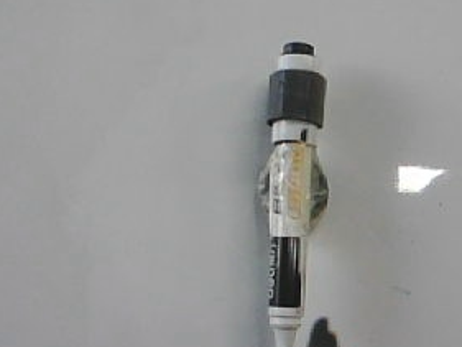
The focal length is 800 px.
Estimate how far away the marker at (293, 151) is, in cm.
33.2
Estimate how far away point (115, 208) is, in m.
0.354
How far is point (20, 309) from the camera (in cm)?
35.4
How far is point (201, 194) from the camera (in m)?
0.353
